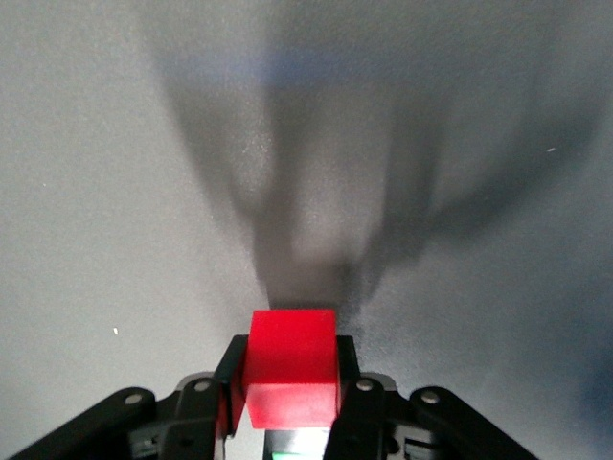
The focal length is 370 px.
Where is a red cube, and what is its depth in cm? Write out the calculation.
Location: (290, 376)
Edge pixels: (291, 310), (291, 428)
Apparent span = 428 - 310 = 118 px
True span ≈ 4.6 cm
Depth = focal length · true span / apparent span = 370 · 4.6 / 118 = 14.4 cm
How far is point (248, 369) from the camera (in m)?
0.134
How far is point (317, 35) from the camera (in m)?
0.102
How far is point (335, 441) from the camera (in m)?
0.086
